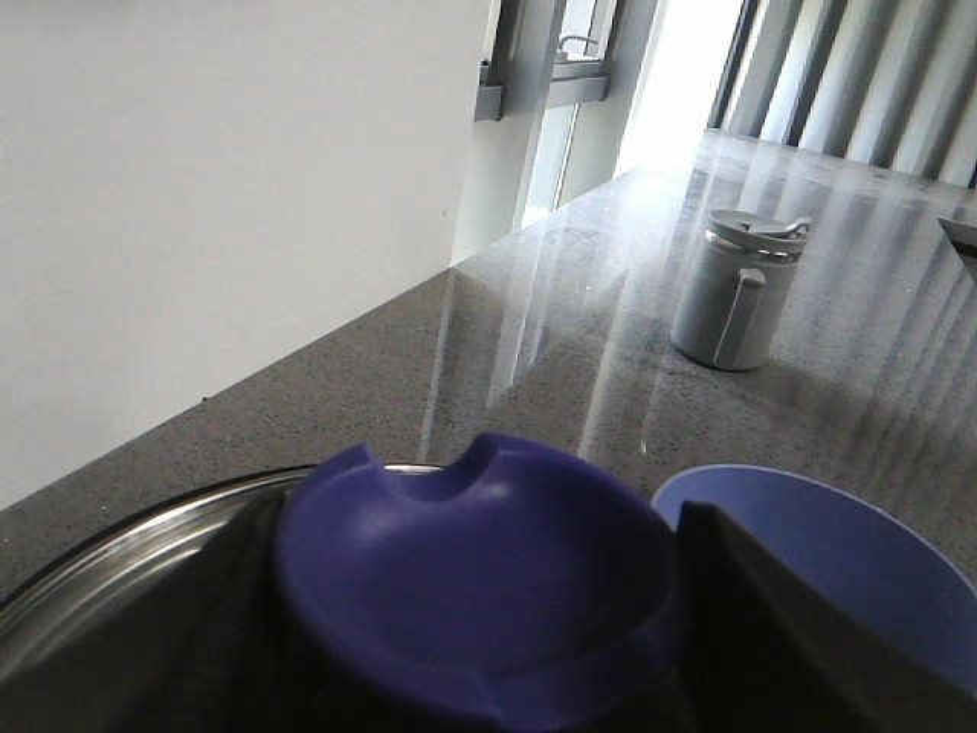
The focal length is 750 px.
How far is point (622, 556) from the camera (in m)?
0.104
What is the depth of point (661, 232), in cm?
105.4
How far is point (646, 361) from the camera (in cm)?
65.9
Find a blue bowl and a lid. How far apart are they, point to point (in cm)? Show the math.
Blue bowl: at (504, 588), depth ≈ 10.0 cm
Lid: at (748, 229), depth ≈ 65.9 cm
Difference in the image plane ≈ 25.7 cm
Depth difference = 65.9 - 10.0 = 55.9 cm
Total distance = √(difference in the image plane² + depth difference²) = √(25.7² + 55.9²) = 61.5 cm
